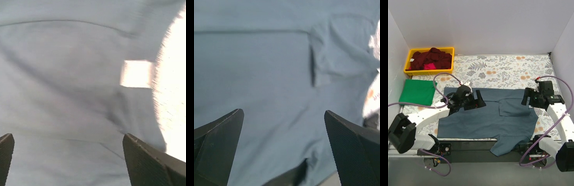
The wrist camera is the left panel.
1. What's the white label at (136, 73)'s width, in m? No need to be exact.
Around 0.03 meters.
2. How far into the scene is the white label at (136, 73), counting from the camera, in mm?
Around 217 millimeters.
